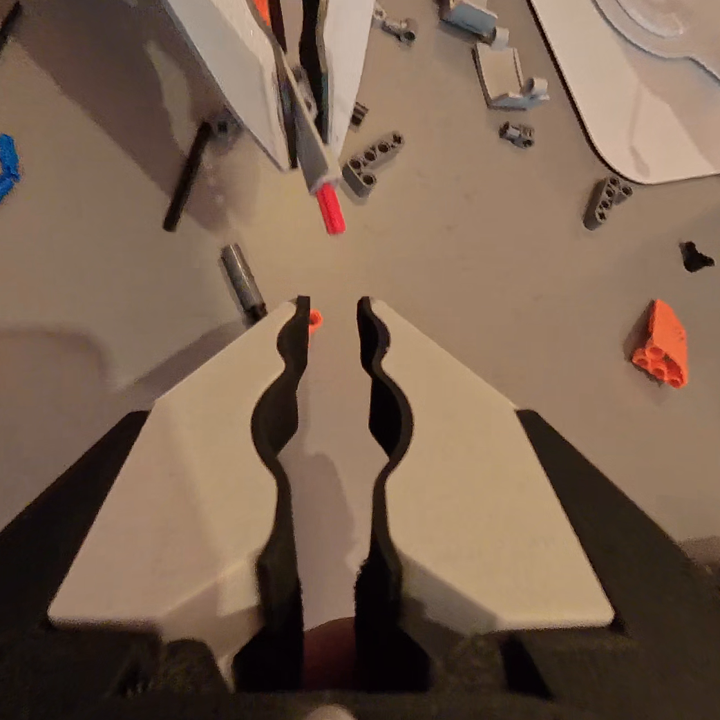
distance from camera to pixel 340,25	0.13 metres.
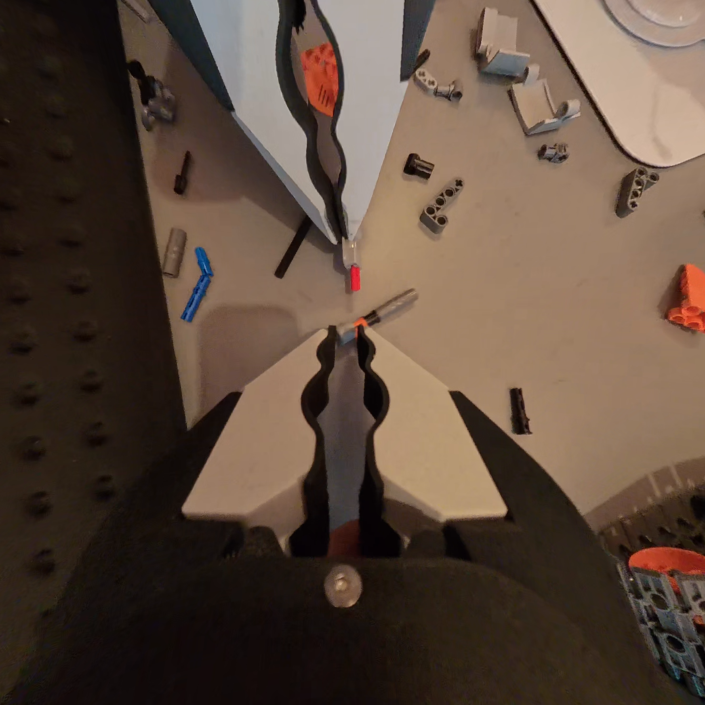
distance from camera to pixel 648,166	0.21 metres.
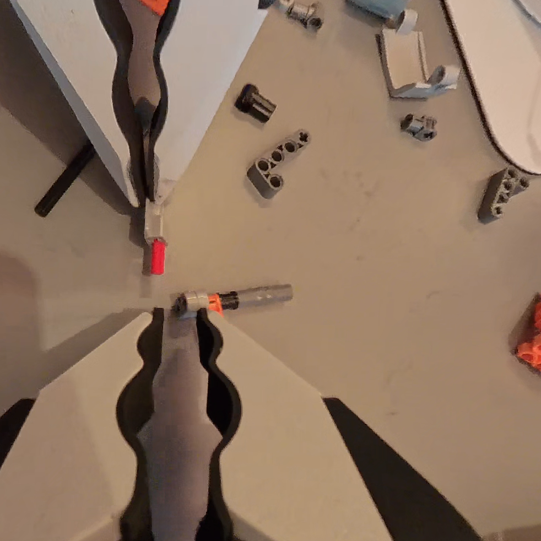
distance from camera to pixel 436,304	0.22 metres.
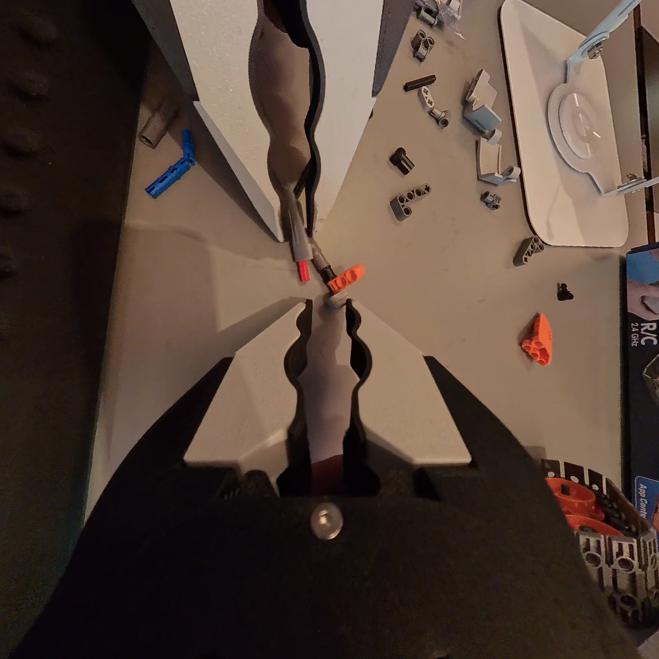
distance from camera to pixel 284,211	0.15 metres.
